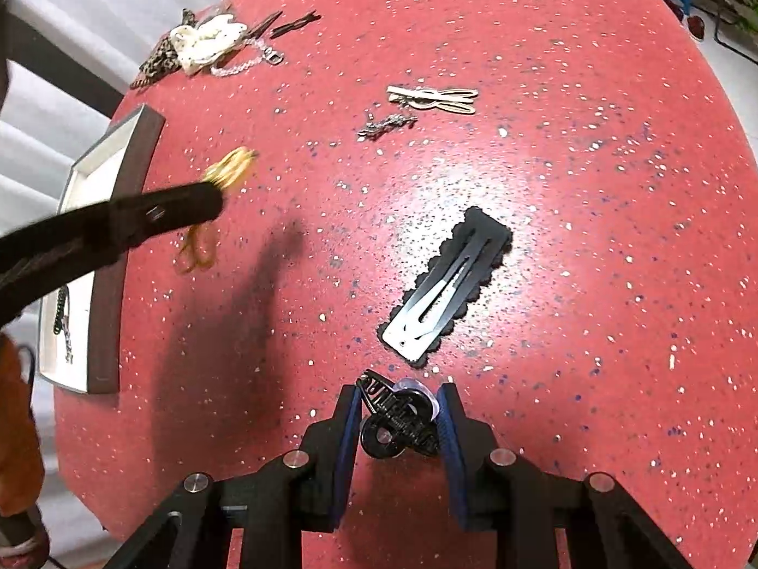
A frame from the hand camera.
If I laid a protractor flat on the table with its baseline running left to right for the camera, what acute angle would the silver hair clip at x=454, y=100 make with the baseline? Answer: 12 degrees
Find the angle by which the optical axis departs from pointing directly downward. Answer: 20 degrees
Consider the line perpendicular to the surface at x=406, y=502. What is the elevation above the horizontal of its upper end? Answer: 90 degrees
